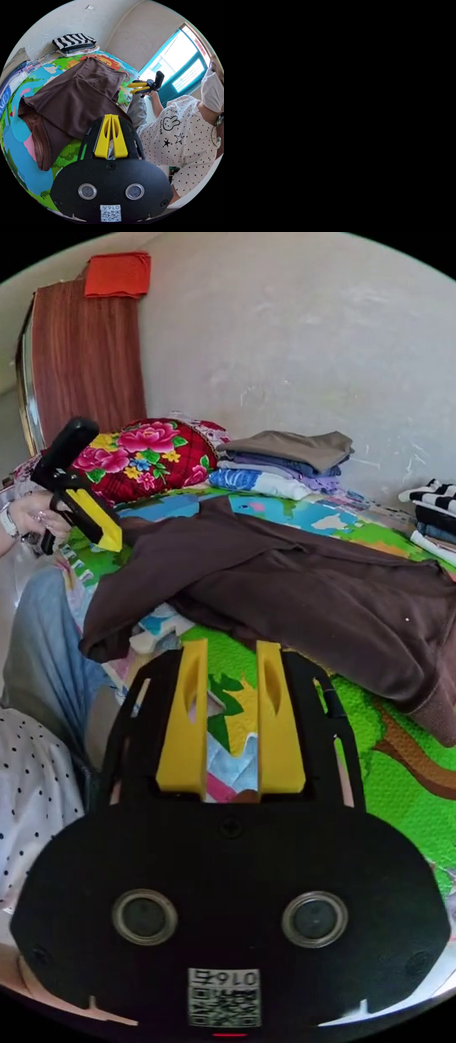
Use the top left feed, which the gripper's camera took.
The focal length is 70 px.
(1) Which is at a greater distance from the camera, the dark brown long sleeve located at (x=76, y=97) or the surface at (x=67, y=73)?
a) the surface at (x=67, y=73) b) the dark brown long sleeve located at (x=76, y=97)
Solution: a
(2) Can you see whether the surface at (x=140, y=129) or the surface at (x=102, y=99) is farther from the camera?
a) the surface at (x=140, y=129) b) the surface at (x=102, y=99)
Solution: a
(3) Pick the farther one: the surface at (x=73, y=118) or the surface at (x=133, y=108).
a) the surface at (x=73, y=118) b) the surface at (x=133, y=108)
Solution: b
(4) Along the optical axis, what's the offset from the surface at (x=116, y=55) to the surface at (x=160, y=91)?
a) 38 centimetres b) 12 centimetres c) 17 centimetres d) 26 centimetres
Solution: a
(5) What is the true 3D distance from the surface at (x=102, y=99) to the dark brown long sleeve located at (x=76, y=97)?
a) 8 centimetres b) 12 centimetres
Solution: b
